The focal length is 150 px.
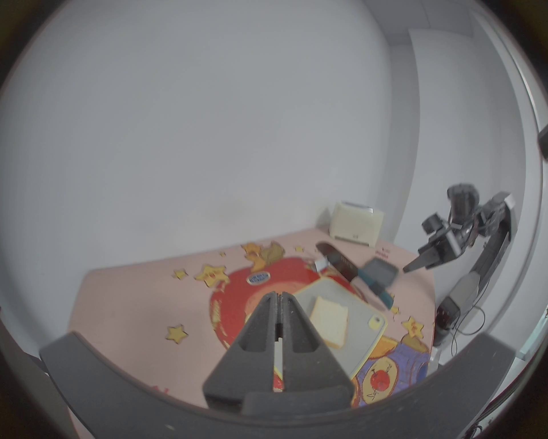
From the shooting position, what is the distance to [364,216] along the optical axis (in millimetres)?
587

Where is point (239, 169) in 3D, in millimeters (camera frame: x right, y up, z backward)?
(-98, 142, -414)

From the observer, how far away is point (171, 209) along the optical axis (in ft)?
1.089

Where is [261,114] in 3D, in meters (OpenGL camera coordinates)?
(-0.037, 0.312, -0.388)

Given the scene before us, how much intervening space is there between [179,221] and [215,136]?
0.241 meters

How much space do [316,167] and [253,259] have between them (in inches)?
18.23

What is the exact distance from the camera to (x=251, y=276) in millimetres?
356

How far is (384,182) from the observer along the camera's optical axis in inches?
51.11

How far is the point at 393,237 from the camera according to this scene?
3.883 feet

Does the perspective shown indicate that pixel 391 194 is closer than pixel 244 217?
No

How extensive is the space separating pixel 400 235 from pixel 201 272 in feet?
5.095

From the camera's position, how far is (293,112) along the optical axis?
17.71 inches

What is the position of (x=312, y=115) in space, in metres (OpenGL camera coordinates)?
(0.151, 0.407, -0.502)

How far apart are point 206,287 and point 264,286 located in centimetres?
13.2

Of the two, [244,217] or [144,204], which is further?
[244,217]

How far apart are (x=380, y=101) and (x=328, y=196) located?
1017 mm

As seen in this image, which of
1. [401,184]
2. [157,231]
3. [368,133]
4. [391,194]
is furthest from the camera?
[391,194]

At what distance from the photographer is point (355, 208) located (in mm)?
598

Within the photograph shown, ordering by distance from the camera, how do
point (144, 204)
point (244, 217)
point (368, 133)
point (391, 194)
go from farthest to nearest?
point (391, 194), point (368, 133), point (244, 217), point (144, 204)

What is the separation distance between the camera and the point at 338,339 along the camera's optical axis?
7.96 inches

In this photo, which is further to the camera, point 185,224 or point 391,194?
point 391,194

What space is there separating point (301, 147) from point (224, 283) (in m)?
0.520
